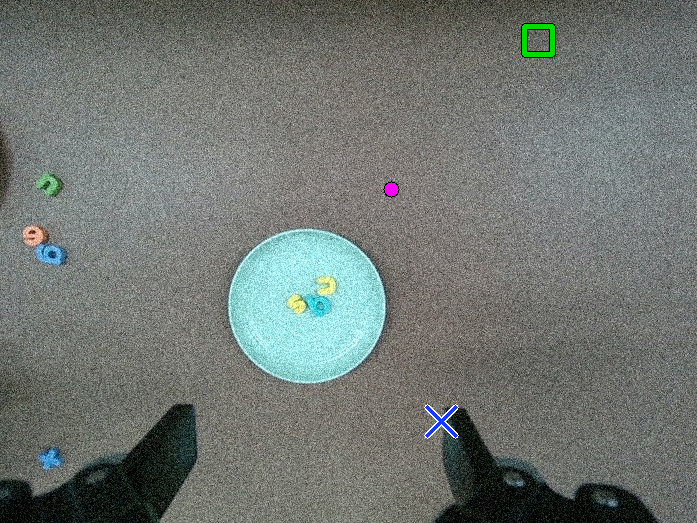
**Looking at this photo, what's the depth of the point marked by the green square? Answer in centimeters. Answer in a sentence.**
The depth at the point marked by the green square is 52.7 cm.

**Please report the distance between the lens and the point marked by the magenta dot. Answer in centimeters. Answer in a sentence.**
The distance from the camera to the point marked by the magenta dot comes out to 54.5 cm.

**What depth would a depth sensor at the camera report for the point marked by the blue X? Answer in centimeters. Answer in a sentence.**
The z-distance from the camera to the point marked by the blue X is 57.5 cm.

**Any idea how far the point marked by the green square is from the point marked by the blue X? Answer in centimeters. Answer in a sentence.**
The real-world distance between the point marked by the green square and the point marked by the blue X is approximately 51.2 cm.

